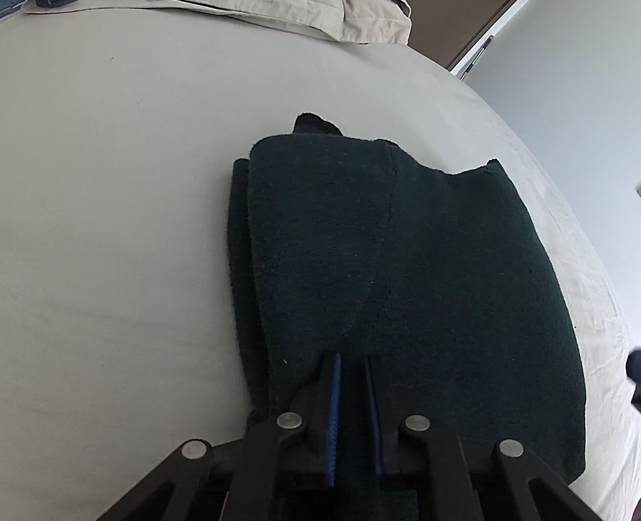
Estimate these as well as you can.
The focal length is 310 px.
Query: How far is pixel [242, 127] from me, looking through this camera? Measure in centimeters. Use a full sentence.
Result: The z-distance from the camera to pixel [242, 127] is 20.5cm.
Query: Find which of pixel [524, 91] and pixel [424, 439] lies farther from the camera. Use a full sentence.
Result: Depth comparison of pixel [524, 91] and pixel [424, 439]: the farther is pixel [524, 91].
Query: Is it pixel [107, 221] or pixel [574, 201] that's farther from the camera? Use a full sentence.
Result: Out of pixel [107, 221] and pixel [574, 201], the one further from the camera is pixel [574, 201].
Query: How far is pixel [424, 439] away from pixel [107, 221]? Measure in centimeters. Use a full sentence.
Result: Between pixel [424, 439] and pixel [107, 221], the distance is 15.3cm.
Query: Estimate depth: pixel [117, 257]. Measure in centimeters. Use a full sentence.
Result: The depth of pixel [117, 257] is 11.6cm.
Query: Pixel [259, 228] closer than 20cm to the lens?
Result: Yes
